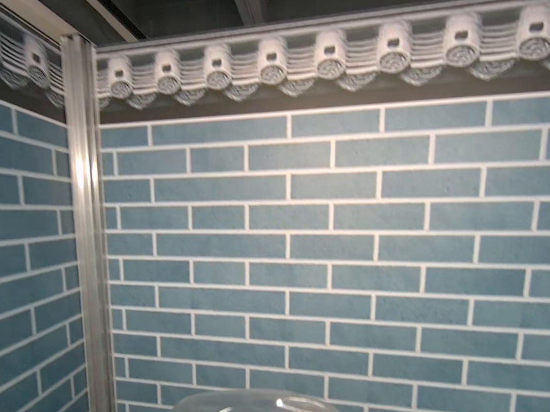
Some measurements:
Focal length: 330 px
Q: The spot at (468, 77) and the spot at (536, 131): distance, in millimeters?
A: About 104 mm.
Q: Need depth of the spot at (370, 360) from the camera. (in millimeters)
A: That's 485 mm.
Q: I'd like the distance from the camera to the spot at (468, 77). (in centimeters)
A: Maybe 46.8 cm.
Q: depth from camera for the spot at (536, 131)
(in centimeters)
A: Maybe 46.2 cm.
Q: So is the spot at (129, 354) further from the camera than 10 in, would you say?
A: Yes.
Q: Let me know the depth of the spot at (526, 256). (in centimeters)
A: Maybe 46.5 cm.
